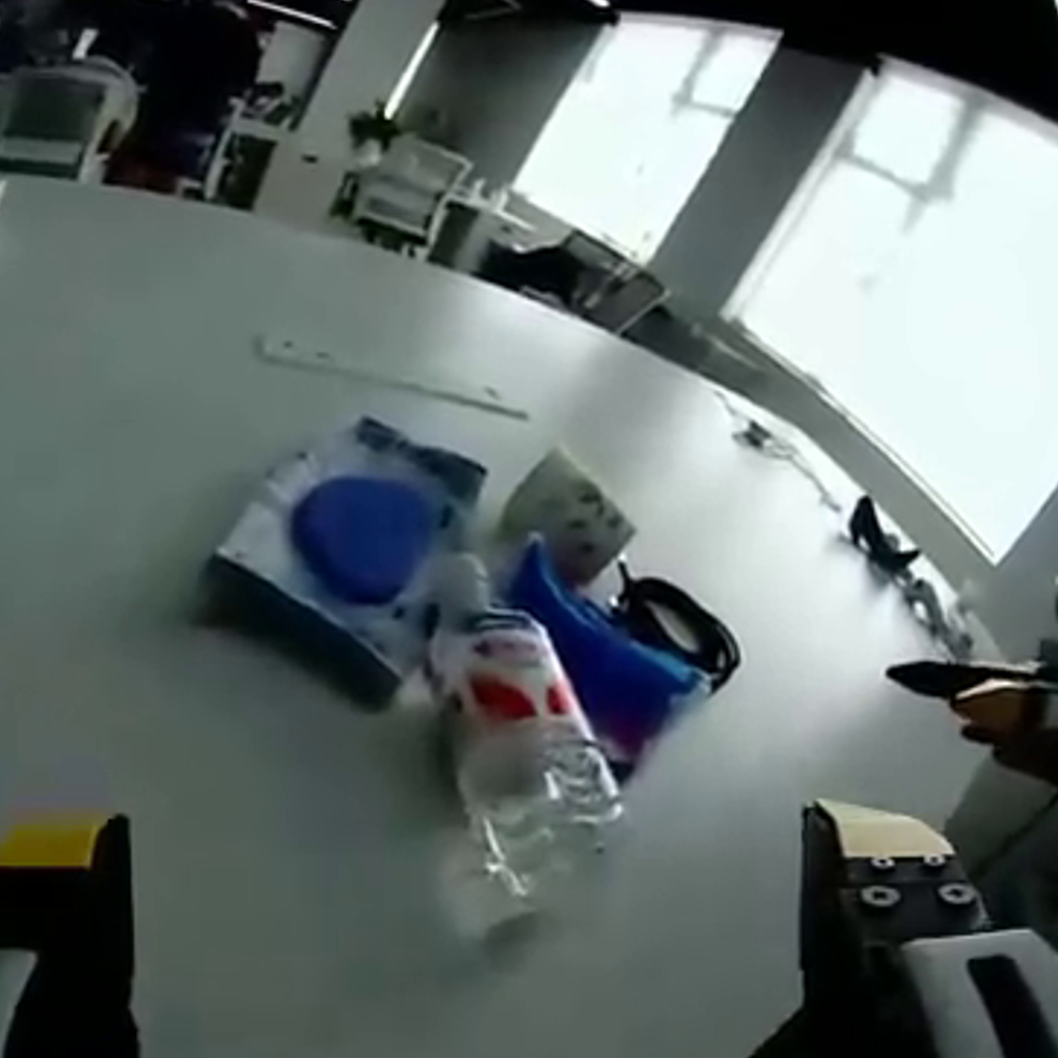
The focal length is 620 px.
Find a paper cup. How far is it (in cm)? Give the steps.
Position in the image: (558, 502)
Opposite edges: (525, 481), (607, 563)
Apparent size = sqrt((607 - 525)^2 + (563 - 481)^2) = 116 px
Real size ≈ 8.0 cm
Depth = focal length * real size / apparent size = 620 * 8.0 / 116 = 42.8 cm
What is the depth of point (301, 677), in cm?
27.0
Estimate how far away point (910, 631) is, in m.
0.81
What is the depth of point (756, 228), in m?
2.50
